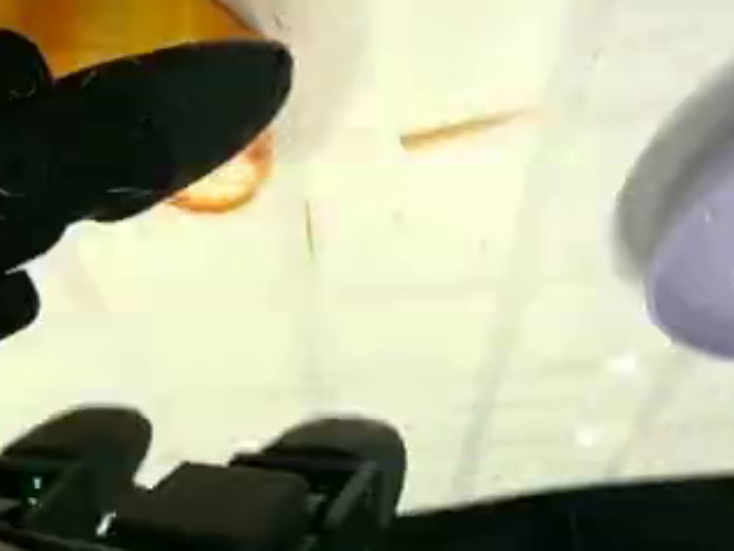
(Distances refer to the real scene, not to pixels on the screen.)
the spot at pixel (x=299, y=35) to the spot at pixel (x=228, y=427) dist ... 27.4 cm
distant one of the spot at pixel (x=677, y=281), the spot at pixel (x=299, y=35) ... the spot at pixel (x=677, y=281)
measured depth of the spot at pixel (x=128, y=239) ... 33.7 cm
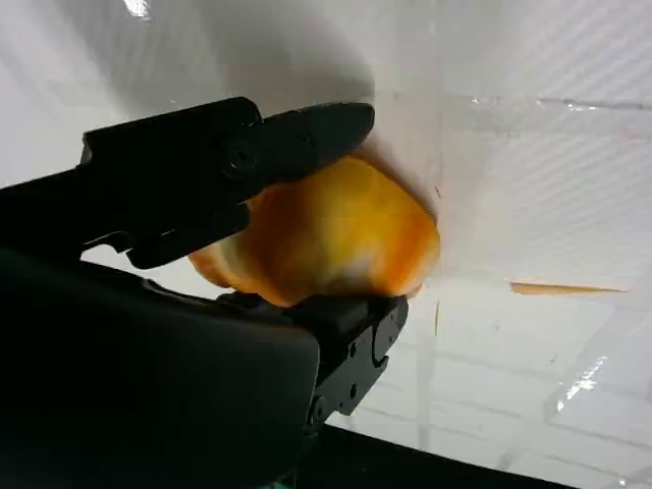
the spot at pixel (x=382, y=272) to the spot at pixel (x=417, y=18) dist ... 7.6 cm
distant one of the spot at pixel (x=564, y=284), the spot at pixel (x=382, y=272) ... the spot at pixel (x=564, y=284)
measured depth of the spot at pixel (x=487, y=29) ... 10.4 cm
